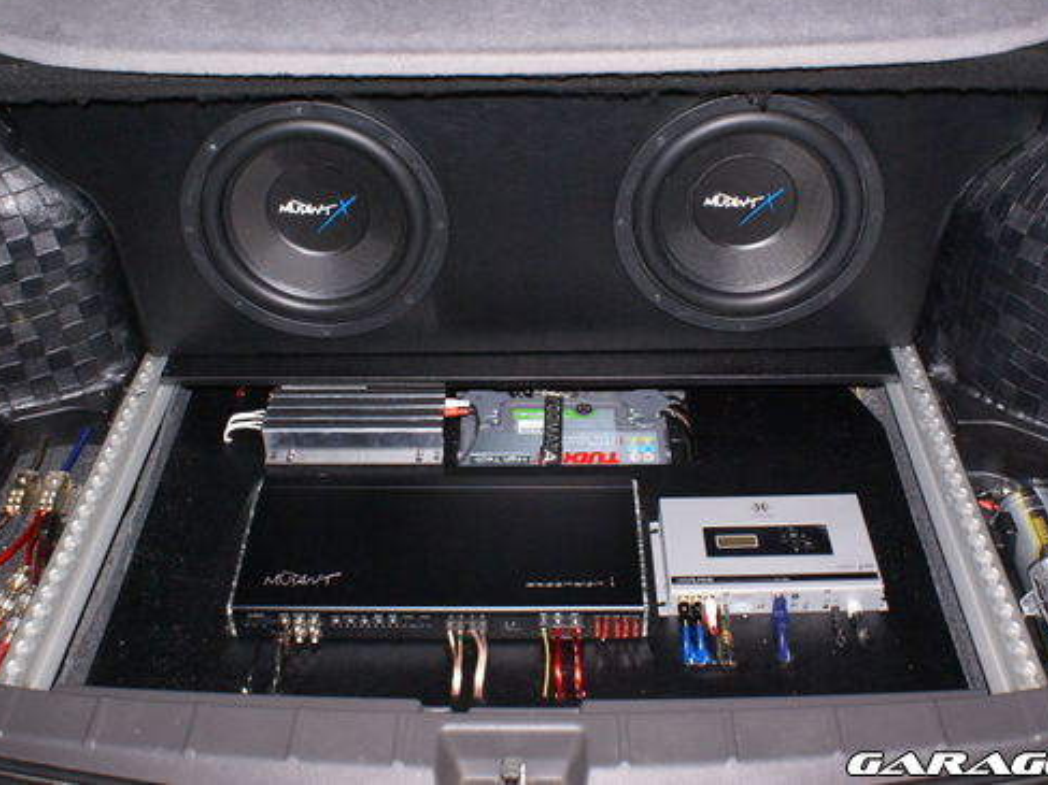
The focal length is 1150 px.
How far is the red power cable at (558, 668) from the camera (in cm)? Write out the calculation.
Endpoints: (556, 635), (559, 700)
True size ≈ 6.3 cm
Size in the image = √((559 − 556)² + (700 − 635)²) = 65 px
Depth = focal length × true size ÷ size in the image = 1150 × 6.3 ÷ 65 = 111.5 cm
